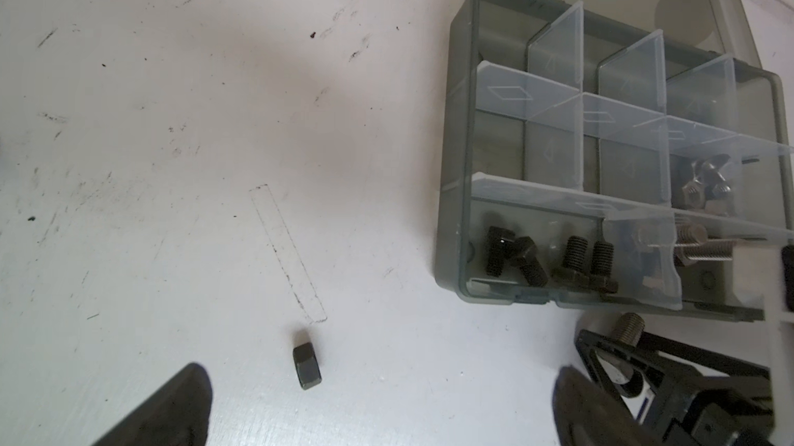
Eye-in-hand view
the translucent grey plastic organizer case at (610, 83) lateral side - Right.
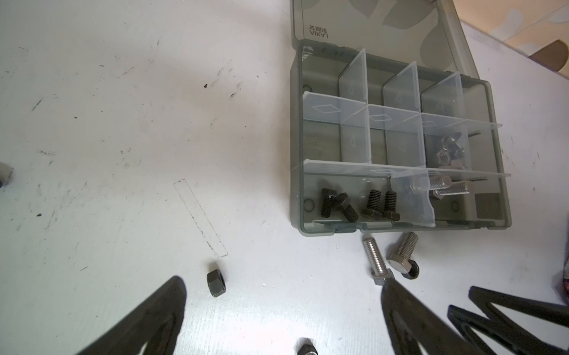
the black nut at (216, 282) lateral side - Left.
